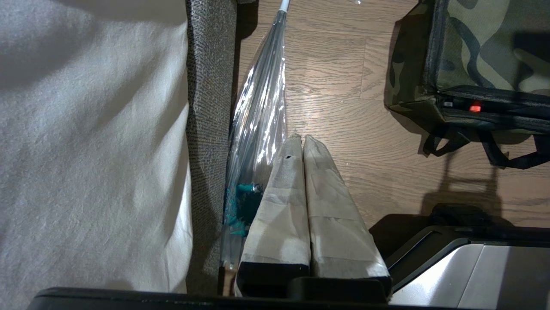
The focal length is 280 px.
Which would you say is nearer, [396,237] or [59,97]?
[59,97]

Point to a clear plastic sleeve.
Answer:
[258,108]

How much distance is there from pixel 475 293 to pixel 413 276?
0.077 m

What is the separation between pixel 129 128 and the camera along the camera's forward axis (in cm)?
18.3

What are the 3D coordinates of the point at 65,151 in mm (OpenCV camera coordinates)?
(-102, -4, 134)

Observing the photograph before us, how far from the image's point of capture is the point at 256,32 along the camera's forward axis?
1.955 ft

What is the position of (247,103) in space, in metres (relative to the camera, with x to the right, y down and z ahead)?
(-0.060, -0.116, 0.579)

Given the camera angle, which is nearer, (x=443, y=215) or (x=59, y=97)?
(x=59, y=97)

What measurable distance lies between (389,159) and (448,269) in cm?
29.2

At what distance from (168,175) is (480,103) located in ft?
1.589

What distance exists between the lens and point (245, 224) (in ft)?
1.725

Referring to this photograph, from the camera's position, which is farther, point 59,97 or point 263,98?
point 263,98

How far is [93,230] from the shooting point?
154 millimetres

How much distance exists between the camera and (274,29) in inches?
22.93

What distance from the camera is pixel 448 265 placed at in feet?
1.176

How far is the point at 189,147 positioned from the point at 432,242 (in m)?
0.357

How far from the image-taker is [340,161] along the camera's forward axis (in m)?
0.620

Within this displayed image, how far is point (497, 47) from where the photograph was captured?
0.419m
